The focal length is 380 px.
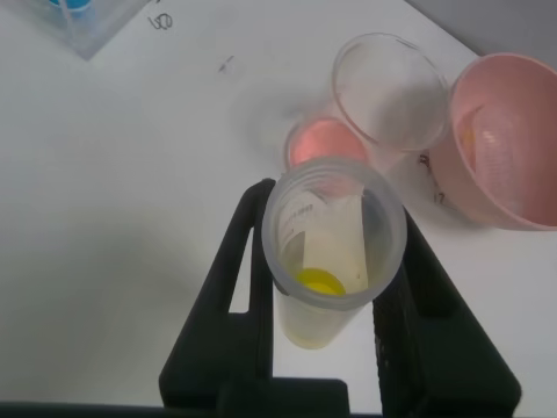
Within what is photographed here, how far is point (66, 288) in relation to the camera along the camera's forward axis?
248mm

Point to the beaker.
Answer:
(390,94)

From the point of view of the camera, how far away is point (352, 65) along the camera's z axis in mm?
246

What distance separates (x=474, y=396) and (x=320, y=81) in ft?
1.032

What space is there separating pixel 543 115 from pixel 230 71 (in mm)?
280

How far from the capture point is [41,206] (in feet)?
0.846

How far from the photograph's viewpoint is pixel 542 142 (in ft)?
1.094

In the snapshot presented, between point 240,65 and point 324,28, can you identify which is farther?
point 324,28

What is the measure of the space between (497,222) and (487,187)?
0.066m

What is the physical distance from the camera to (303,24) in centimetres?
35.4

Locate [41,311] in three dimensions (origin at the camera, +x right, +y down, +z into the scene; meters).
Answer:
(-0.151, 0.065, 0.241)

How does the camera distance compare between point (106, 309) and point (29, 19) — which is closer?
point (106, 309)

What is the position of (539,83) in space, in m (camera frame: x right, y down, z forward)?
(0.225, -0.109, 0.318)

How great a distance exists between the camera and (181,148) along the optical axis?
0.960ft

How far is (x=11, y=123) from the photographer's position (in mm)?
268

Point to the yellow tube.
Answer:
[327,261]

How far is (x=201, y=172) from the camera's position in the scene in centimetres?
29.1

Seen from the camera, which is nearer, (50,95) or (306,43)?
(50,95)

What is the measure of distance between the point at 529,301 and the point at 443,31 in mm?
284
